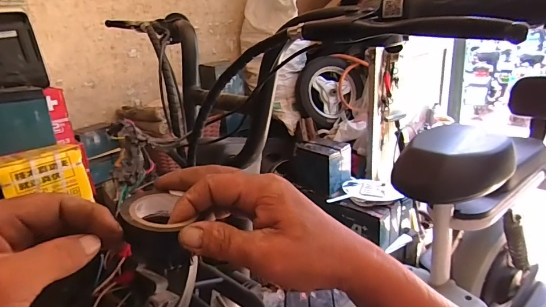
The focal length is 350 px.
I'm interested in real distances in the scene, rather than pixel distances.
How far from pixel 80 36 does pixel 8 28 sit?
30.3cm

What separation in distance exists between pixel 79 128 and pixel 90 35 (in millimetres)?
380

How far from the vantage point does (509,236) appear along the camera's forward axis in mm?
922

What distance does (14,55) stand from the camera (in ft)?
3.60

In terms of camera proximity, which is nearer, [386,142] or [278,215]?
[278,215]

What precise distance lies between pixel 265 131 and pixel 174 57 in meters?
1.43

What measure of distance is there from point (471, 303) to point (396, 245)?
0.56 m

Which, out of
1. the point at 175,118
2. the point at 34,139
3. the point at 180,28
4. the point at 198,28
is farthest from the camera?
the point at 198,28

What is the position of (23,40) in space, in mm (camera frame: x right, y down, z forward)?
(-763, -347, 1104)

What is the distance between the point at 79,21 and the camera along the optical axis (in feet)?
4.39

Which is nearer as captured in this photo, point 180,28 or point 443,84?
point 180,28

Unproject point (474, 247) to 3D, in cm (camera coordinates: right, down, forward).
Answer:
(54.2, 25.4, 93.1)

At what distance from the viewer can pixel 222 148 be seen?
429mm

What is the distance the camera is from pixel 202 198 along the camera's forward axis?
27.2 cm

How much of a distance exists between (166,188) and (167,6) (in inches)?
60.10

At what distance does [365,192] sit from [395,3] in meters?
1.09

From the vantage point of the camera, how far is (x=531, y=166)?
940mm

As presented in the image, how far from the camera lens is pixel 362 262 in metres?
0.26

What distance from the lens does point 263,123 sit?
397 millimetres

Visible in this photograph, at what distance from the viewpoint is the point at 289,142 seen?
182.8 cm

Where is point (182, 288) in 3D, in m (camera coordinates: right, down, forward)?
(-0.077, 0.115, 0.304)

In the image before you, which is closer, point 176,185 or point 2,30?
point 176,185

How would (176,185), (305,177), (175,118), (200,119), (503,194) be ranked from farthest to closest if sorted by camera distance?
(305,177)
(503,194)
(175,118)
(200,119)
(176,185)
